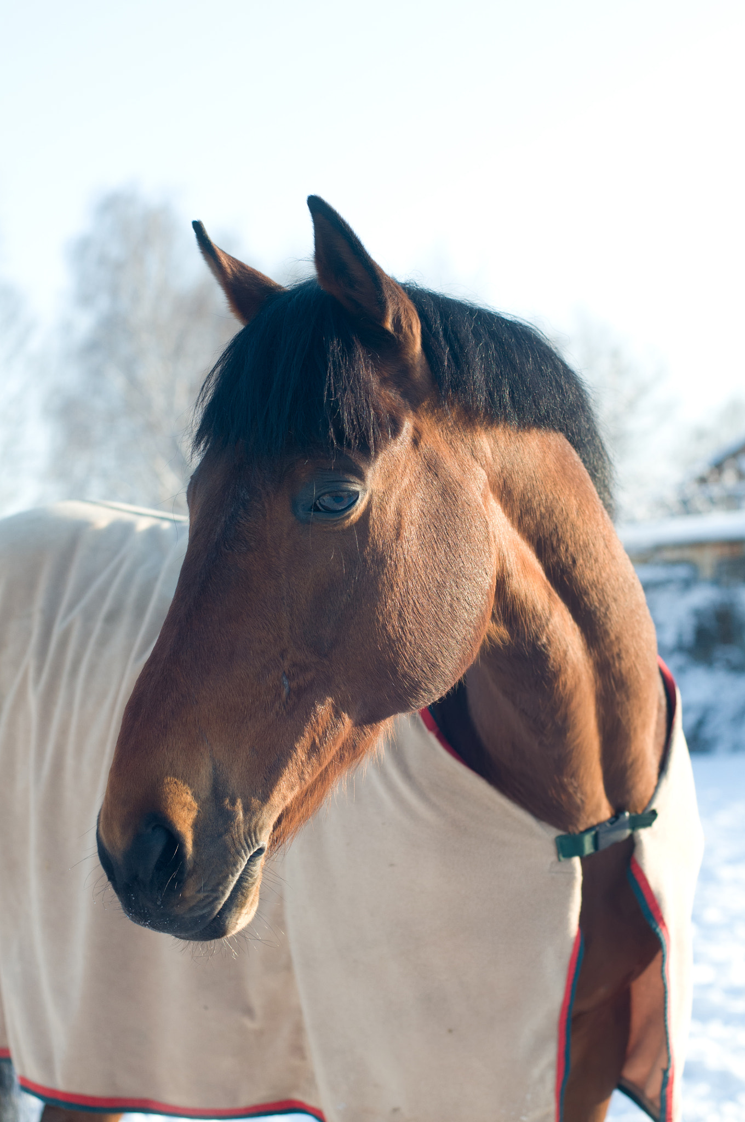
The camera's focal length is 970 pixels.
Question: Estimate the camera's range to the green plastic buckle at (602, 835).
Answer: approximately 94.9 cm

